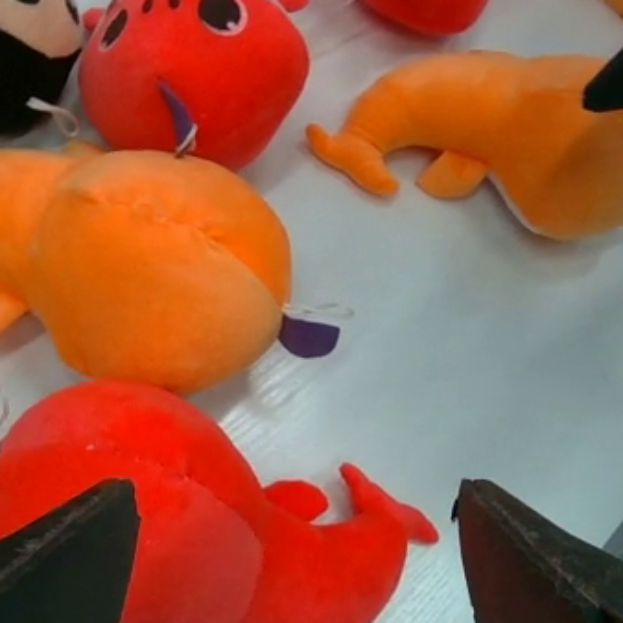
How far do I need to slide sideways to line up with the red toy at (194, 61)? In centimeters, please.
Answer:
Left by 5.3 centimeters
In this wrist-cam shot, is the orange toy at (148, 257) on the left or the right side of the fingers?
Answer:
Left
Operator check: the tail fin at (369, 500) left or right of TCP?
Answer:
Right
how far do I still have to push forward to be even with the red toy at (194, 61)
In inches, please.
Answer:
Around 10.0 inches
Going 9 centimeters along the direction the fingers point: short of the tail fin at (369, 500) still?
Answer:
Yes
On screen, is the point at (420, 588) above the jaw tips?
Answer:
No
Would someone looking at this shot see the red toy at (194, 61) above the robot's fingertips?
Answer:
Yes
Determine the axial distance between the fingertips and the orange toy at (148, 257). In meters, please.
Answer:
Around 0.155 meters
